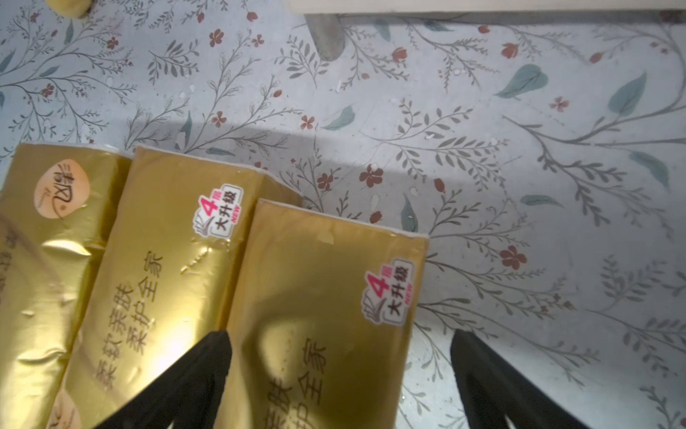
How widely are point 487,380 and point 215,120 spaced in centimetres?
24.8

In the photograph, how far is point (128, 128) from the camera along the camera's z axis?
236mm

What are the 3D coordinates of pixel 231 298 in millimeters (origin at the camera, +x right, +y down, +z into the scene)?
(-51, 38, 112)

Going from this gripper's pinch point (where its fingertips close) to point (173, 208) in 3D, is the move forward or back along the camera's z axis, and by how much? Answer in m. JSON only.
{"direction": "forward", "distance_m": 0.025}

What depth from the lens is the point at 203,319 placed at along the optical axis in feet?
0.35

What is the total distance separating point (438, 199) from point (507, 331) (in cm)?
8.9

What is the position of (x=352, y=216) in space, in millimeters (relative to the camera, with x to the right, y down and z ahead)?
(9, 4, 181)

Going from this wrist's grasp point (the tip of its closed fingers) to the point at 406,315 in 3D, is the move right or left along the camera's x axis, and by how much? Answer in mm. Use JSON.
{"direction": "right", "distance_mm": 25}

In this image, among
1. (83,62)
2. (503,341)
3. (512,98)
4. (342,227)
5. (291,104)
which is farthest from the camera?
(83,62)

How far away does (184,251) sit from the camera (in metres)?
0.11

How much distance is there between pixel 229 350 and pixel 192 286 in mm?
34

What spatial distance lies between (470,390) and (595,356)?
4.72 inches

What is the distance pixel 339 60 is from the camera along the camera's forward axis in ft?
0.66

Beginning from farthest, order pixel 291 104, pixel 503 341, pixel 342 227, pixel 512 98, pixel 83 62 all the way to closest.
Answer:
pixel 83 62, pixel 291 104, pixel 512 98, pixel 503 341, pixel 342 227

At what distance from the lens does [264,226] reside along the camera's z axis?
0.372 ft

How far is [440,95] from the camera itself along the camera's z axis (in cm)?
18.1

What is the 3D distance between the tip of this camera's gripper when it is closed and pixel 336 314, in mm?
12

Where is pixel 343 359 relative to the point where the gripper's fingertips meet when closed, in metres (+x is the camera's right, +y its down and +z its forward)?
(0.001, 0.005, 0.000)

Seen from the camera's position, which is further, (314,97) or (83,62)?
(83,62)

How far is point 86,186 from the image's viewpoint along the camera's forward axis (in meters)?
0.14

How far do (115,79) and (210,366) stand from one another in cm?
30.8

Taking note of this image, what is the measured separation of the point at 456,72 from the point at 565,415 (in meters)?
0.19

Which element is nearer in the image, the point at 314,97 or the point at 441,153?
the point at 441,153

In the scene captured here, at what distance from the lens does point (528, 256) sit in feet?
0.51

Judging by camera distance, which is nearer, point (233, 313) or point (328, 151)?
point (233, 313)

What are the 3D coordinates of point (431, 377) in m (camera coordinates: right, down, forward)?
(0.059, 0.101, 0.155)

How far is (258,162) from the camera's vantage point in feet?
0.66
